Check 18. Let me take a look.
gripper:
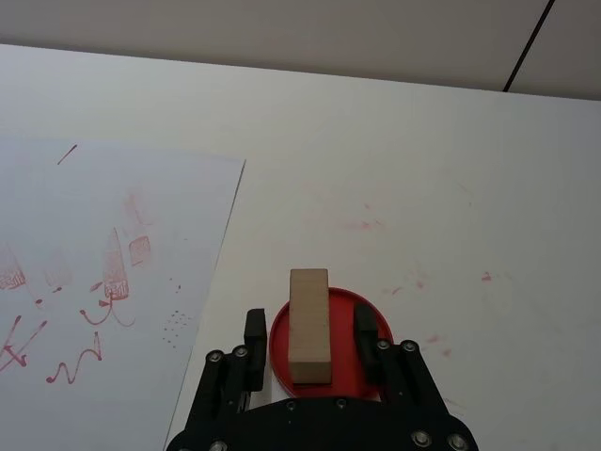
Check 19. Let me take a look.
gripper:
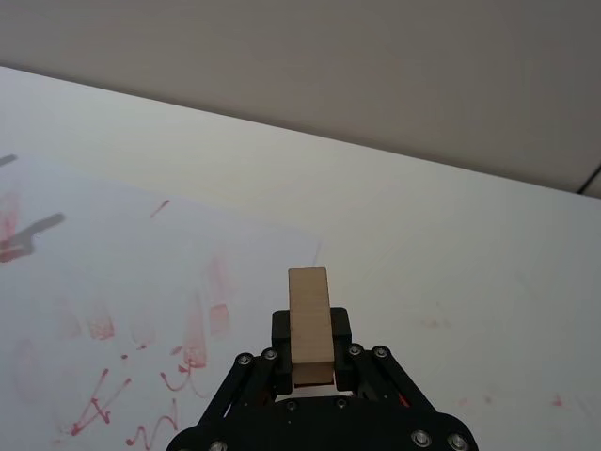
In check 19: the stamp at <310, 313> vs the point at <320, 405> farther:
stamp at <310, 313>
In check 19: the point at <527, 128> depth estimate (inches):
12
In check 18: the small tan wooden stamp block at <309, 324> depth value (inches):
6
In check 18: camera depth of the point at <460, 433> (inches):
4
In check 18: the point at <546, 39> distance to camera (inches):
12
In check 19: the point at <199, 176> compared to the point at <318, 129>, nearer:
point at <199, 176>
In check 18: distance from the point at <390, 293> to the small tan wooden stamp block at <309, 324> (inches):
3
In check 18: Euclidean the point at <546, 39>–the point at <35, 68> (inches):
17
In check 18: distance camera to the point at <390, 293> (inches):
9
